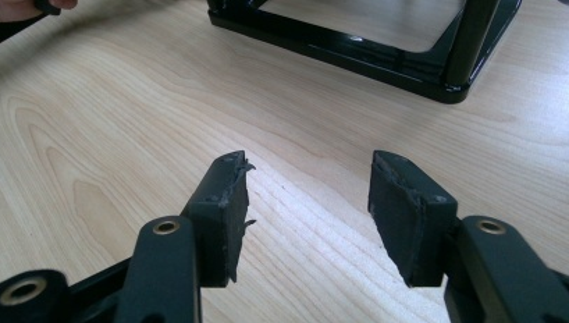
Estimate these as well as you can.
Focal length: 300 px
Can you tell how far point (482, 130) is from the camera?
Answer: 19.8 cm or so.
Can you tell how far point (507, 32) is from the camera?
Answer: 24.3 cm or so.
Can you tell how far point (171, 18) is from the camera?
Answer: 35.5 cm or so.
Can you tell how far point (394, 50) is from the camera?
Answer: 23.8 cm or so.
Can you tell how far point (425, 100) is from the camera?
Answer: 21.9 cm or so.
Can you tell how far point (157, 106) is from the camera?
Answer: 27.1 cm or so.
